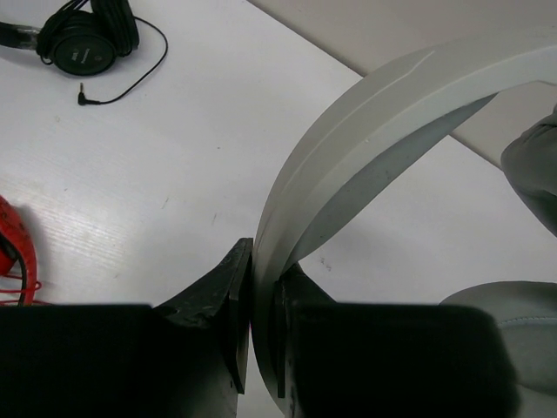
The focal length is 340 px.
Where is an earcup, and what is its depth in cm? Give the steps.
Pixel: (82, 51)
Endpoints: (61, 70), (105, 27)
Size in pixels = √((105 − 61)² + (70 − 27)²) = 62 px
True size ≈ 6.8 cm
Distance = focal length × true size / size in pixels = 340 × 6.8 / 62 = 37.3 cm
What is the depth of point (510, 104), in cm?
50.4
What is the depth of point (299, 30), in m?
0.52
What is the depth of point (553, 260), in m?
0.70
